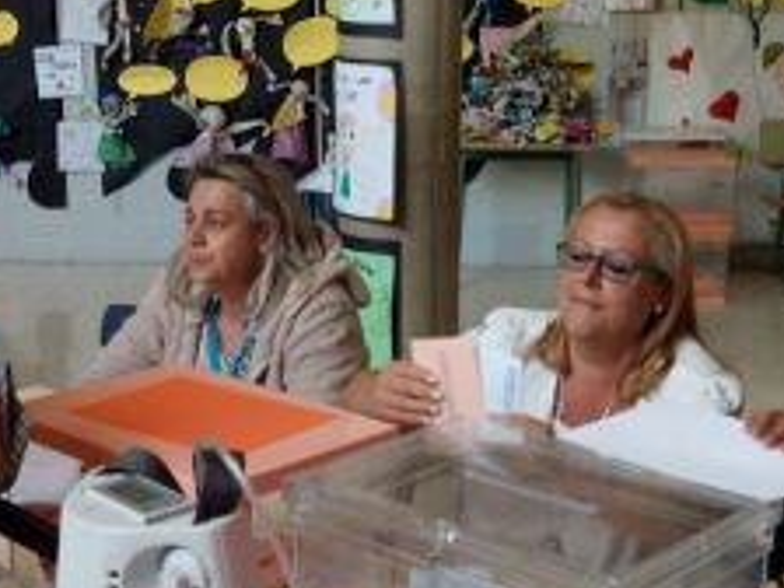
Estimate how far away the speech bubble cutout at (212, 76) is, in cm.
587.9
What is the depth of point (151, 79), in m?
5.891
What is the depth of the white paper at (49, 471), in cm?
193.3
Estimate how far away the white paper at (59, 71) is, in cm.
587.9
